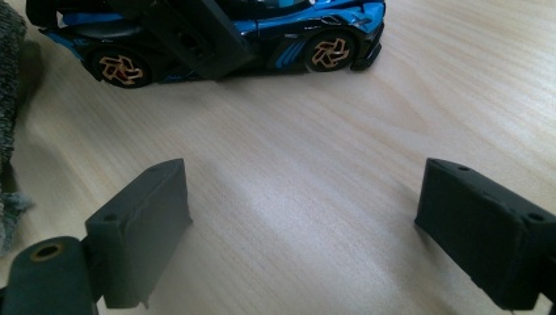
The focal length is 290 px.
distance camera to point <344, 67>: 13.3 cm
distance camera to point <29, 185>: 10.8 cm
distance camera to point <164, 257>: 7.5 cm
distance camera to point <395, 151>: 11.3 cm
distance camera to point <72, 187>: 10.8 cm
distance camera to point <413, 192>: 10.4 cm
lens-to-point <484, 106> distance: 12.3 cm
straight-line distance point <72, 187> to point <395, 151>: 12.5 cm
